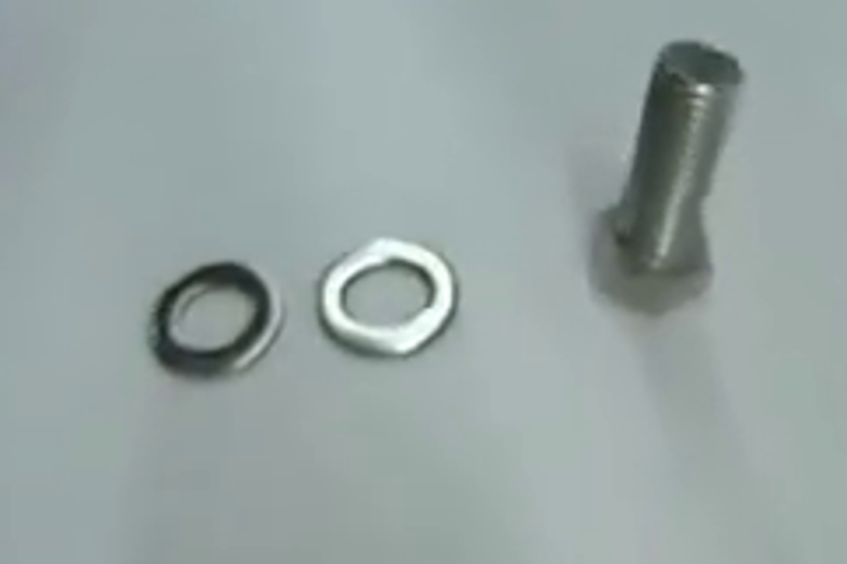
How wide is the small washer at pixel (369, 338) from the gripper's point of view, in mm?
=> Roughly 34 millimeters.
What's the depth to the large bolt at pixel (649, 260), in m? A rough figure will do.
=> Roughly 0.17 meters.
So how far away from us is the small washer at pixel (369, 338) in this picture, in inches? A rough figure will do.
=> Roughly 7 inches.
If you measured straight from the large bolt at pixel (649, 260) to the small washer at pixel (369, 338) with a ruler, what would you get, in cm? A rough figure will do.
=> Roughly 7 centimeters.
